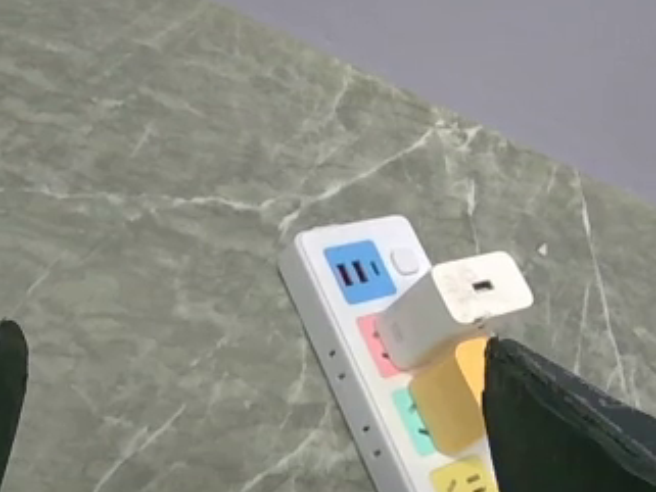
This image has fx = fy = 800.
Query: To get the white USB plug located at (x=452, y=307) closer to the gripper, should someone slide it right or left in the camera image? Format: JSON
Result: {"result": "left"}
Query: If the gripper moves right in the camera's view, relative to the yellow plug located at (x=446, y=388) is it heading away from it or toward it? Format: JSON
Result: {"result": "toward it"}
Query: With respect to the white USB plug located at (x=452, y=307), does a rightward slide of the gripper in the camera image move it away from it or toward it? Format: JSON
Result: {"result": "toward it"}
